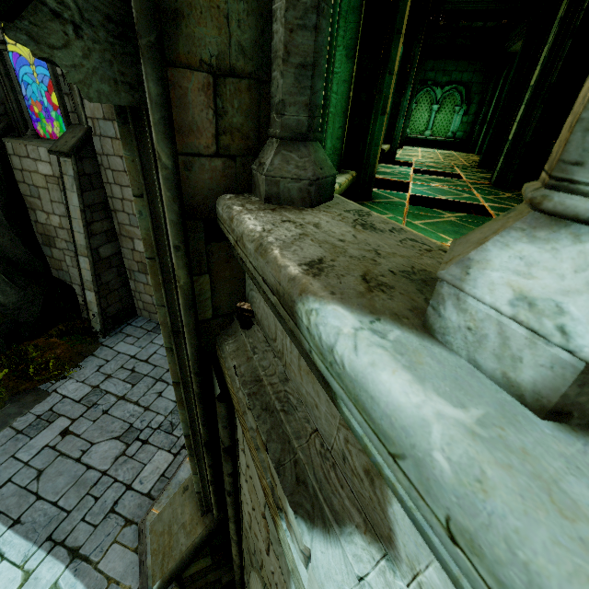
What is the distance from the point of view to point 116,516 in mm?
5980

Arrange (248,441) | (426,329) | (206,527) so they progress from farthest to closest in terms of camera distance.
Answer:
(206,527), (248,441), (426,329)

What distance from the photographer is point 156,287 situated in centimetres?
178

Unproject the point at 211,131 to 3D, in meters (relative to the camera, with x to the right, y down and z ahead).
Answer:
(-0.40, -0.78, 1.41)

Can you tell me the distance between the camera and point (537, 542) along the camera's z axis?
1.14 ft

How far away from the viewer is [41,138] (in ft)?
30.6

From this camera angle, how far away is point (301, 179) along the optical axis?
141 cm

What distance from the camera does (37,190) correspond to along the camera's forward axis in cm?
937

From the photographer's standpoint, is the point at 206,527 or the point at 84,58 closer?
the point at 84,58

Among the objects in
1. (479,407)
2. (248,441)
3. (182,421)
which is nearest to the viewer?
(479,407)

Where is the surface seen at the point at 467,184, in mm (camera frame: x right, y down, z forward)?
(3362, -2143, 5738)

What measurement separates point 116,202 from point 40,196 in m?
2.60

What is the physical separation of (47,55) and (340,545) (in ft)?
6.57

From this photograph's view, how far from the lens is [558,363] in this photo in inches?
17.8

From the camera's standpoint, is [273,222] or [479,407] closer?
[479,407]

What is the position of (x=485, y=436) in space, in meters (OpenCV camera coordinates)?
(0.29, 0.22, 0.45)

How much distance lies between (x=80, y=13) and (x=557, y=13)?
7.24 m

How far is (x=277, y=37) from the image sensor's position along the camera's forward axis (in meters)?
1.28

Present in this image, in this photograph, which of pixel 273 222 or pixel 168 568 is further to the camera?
pixel 168 568

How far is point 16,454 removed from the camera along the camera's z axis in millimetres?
6871

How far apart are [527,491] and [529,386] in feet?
0.57

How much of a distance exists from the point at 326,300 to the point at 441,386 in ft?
1.07

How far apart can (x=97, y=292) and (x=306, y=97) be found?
10580 millimetres
